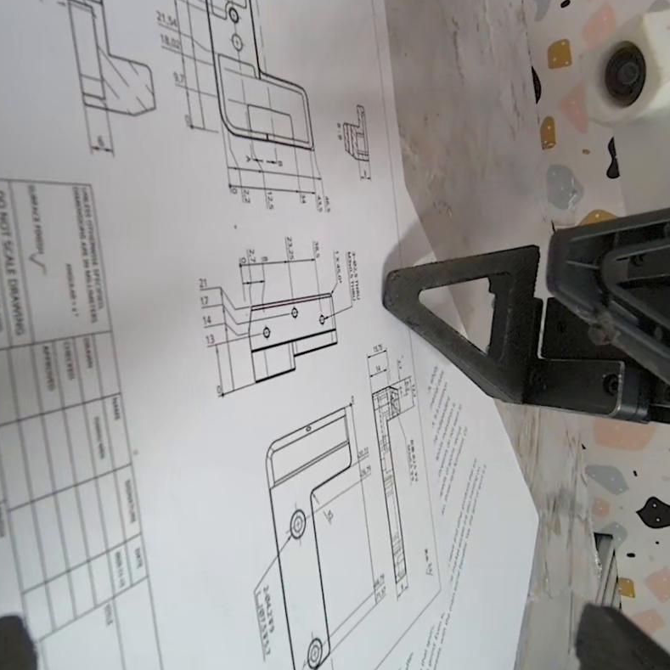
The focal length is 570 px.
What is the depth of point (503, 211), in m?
0.36
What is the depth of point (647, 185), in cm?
21.9
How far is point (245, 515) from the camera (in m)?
0.16
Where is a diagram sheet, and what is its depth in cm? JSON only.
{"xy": [189, 464], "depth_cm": 14.5}
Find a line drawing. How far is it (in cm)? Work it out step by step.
Pixel: (274, 323)
Opposite edges: (254, 251), (293, 370)
Span in pixels = √((293 - 254)² + (370 - 251)²) = 125 px
Physical span ≈ 3.7 cm
Distance from the camera = focal length × physical span / span in pixels = 570 × 3.7 / 125 = 16.9 cm
